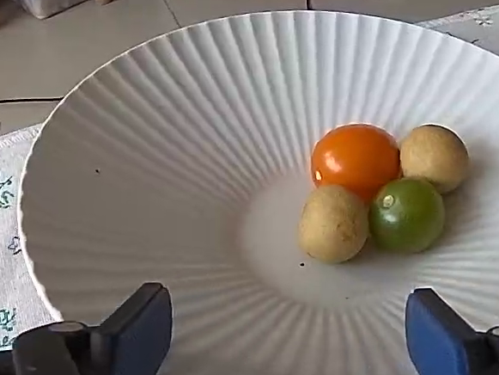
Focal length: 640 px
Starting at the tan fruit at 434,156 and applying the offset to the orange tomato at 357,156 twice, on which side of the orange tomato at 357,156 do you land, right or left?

left

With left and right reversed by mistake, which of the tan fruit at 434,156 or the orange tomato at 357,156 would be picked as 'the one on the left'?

the tan fruit

